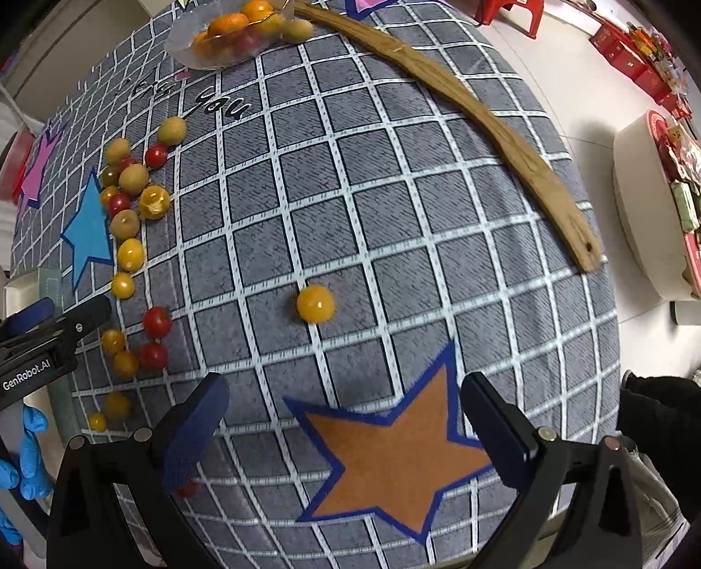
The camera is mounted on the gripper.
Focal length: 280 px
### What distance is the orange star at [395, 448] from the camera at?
Approximately 15.0 centimetres.

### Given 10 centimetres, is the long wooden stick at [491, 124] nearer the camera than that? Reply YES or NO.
NO.

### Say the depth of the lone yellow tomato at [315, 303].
Approximately 14.6 centimetres.

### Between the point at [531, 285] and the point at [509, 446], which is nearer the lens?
The point at [509, 446].

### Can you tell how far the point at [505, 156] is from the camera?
Approximately 15.3 centimetres.

